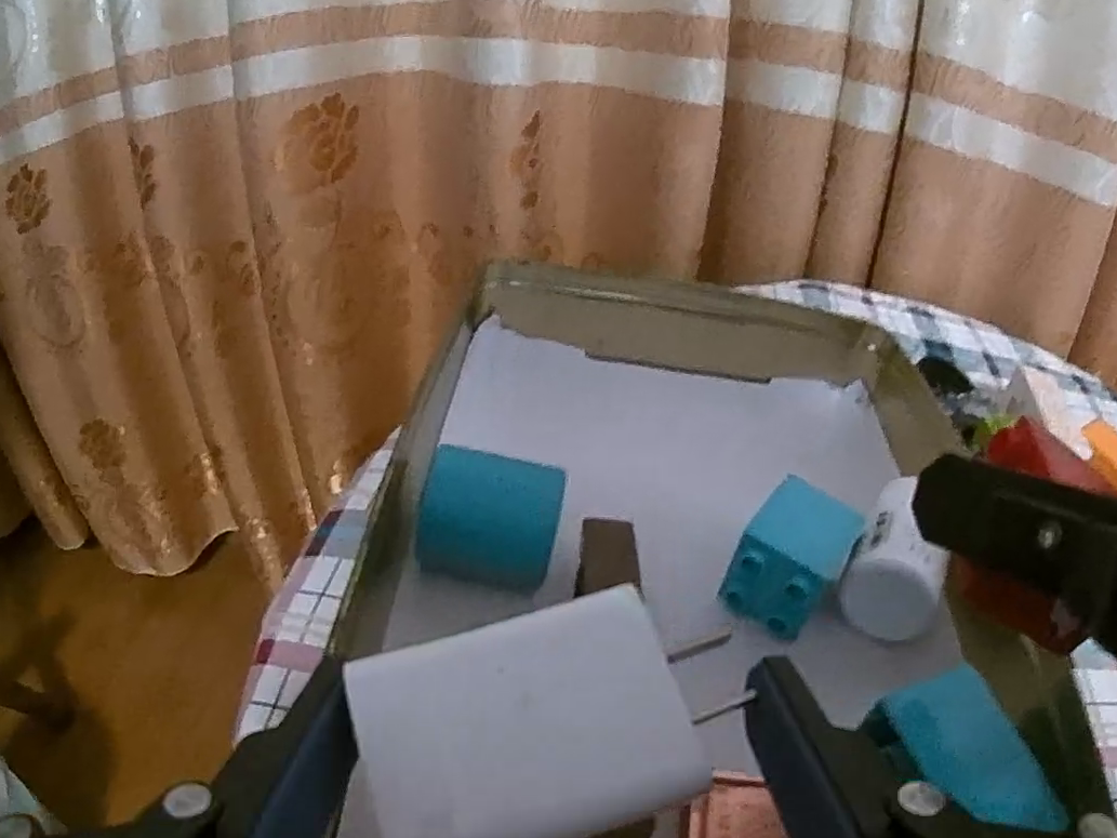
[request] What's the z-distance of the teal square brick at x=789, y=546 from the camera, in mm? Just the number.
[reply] 188
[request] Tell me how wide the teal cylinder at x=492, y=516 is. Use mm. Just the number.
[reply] 39
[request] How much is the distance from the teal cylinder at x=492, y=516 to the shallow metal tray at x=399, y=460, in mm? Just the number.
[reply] 31
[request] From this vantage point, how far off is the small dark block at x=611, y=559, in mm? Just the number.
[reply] 189
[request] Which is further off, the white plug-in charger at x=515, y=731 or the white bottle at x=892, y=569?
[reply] white bottle
